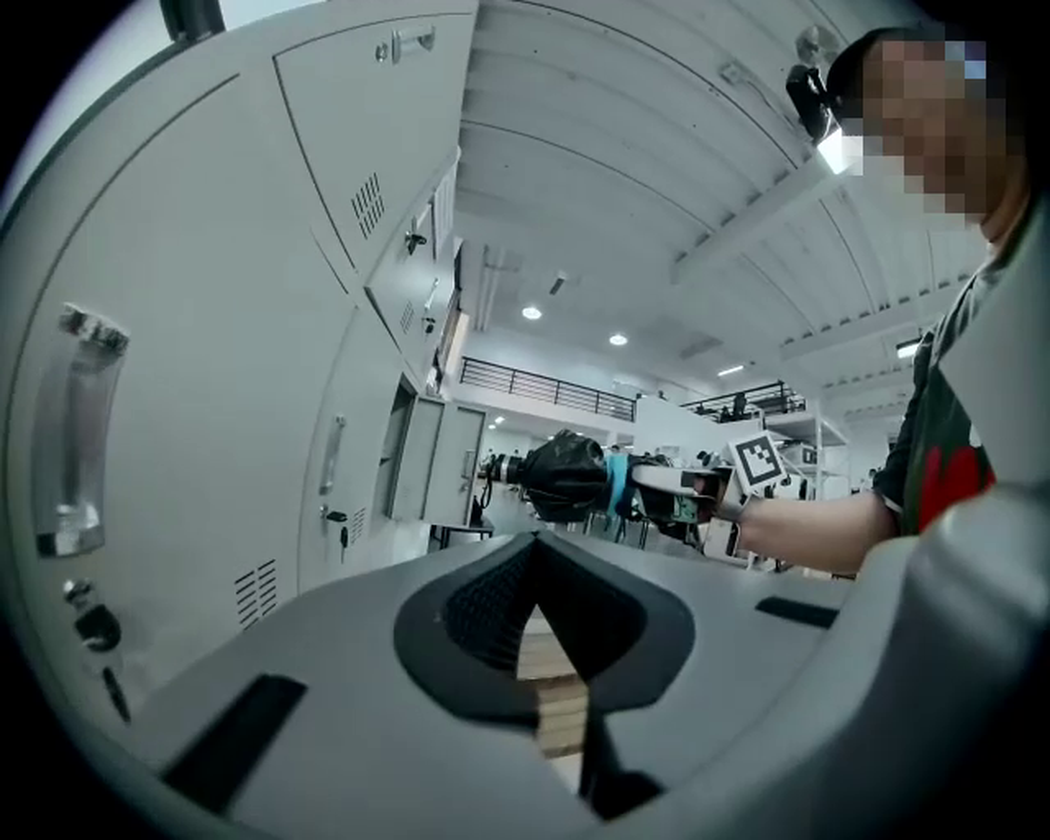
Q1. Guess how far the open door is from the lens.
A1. 0.82 m

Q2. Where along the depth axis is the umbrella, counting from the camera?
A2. 0.33 m

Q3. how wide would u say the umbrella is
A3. 0.12 m

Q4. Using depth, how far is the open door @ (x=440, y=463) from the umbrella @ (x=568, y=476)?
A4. 0.61 m

